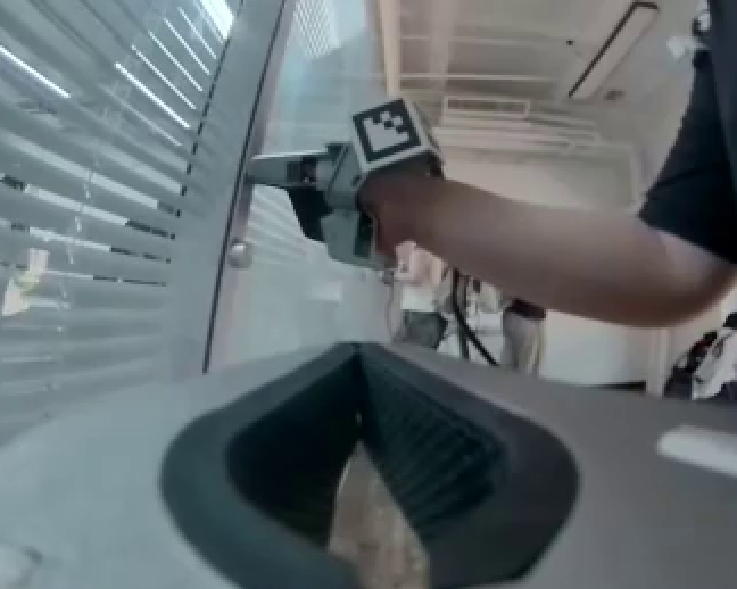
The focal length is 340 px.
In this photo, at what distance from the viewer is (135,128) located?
0.722ft

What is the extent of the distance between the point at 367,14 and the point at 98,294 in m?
1.373

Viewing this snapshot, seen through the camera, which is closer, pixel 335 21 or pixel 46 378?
pixel 46 378

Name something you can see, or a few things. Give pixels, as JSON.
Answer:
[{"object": "distance", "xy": [458, 314]}]

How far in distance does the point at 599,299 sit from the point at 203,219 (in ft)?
1.270

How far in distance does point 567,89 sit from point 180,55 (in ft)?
12.284

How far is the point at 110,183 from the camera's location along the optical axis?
0.701ft

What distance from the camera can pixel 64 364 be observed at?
8.17 inches

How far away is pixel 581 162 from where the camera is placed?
316.1cm

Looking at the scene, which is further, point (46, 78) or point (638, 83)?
point (638, 83)

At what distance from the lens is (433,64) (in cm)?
290.7

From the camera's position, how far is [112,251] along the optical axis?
235mm

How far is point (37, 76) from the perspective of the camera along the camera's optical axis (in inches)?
4.88

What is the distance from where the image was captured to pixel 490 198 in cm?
29.1

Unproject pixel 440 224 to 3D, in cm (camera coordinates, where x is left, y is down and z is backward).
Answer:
(-6.4, -6.0, -29.7)

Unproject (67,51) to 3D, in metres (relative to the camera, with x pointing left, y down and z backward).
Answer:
(0.200, -0.142, -0.135)

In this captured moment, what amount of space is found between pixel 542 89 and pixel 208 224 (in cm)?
382.2

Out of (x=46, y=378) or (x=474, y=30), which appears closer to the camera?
(x=46, y=378)
